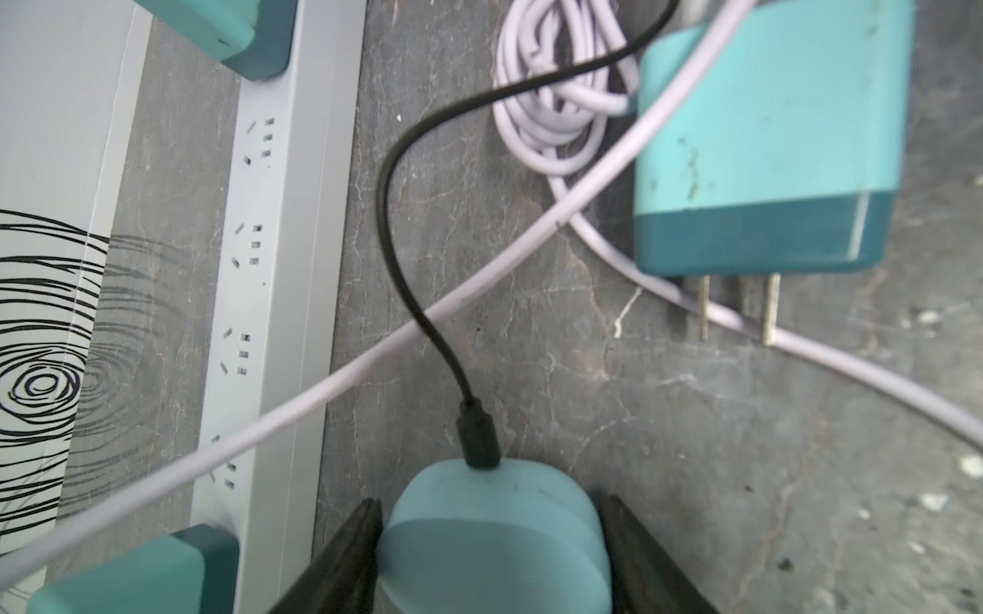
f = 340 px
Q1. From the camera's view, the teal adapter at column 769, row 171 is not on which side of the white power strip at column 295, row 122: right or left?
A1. left

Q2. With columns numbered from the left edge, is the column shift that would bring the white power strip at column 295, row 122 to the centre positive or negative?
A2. positive

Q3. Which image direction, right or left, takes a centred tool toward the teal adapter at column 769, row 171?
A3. right

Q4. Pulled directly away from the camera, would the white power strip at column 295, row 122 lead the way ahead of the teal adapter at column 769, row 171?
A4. yes

